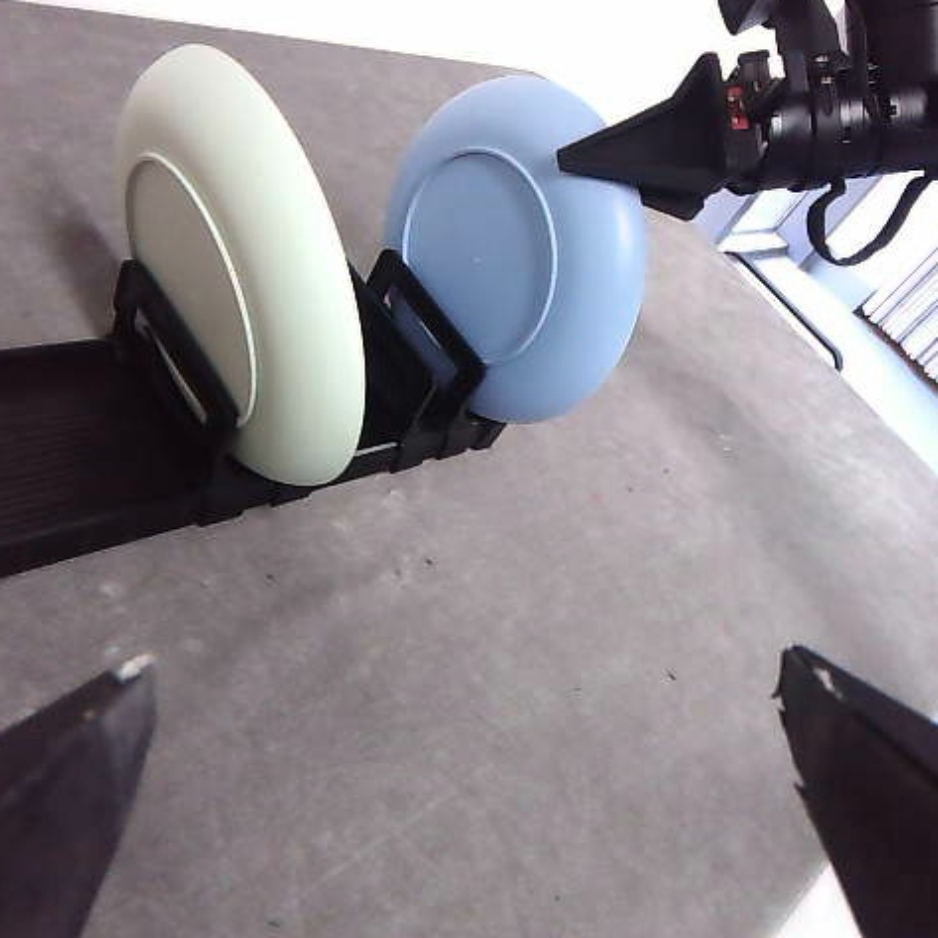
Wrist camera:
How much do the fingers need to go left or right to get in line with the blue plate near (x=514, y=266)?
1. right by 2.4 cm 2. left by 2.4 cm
1. right by 2.4 cm

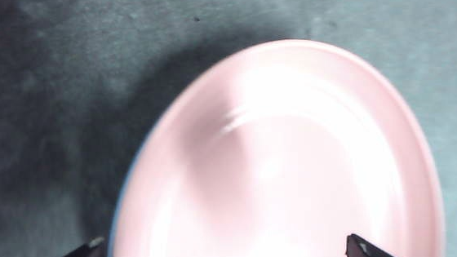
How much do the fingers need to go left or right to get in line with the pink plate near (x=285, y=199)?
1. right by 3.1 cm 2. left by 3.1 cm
1. right by 3.1 cm

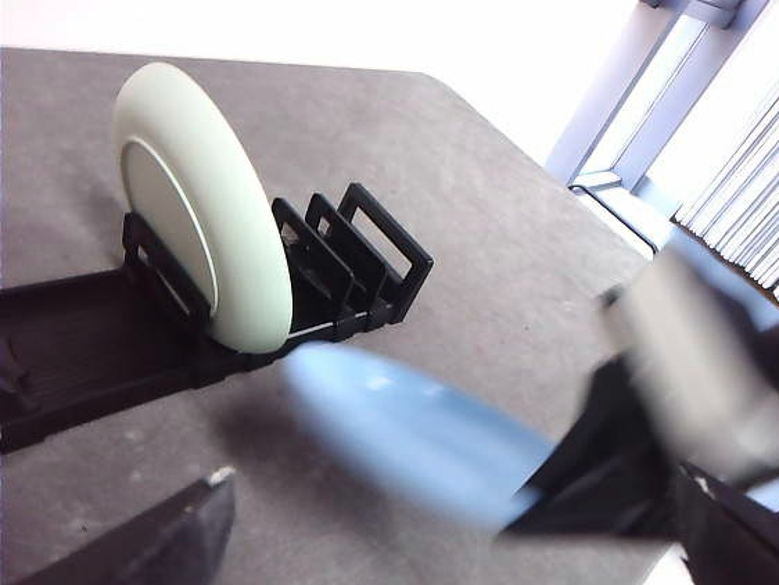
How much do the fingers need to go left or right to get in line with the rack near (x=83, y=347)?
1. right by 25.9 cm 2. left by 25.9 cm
2. left by 25.9 cm

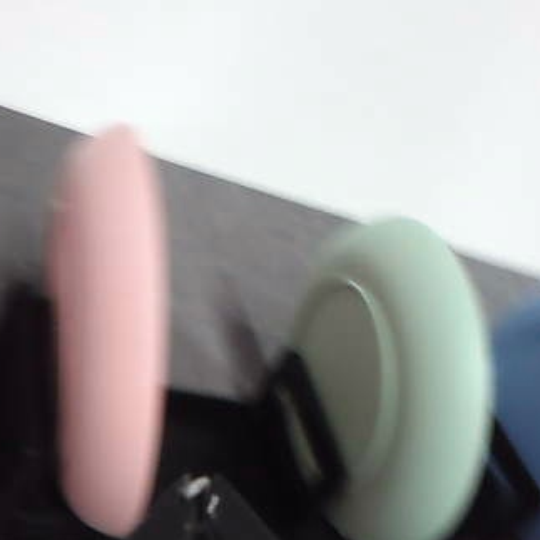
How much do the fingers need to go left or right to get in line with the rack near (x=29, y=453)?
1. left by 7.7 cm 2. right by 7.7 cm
1. left by 7.7 cm

